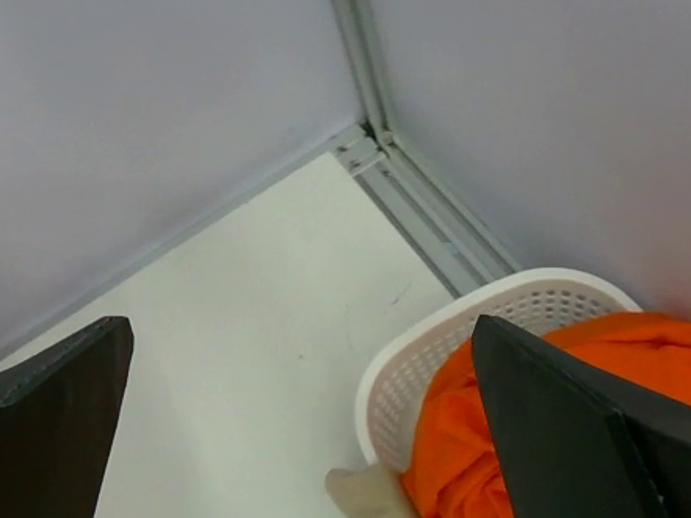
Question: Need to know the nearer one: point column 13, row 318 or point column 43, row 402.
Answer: point column 43, row 402

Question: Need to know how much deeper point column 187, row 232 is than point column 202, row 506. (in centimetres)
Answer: 16.4

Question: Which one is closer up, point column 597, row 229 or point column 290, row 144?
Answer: point column 597, row 229

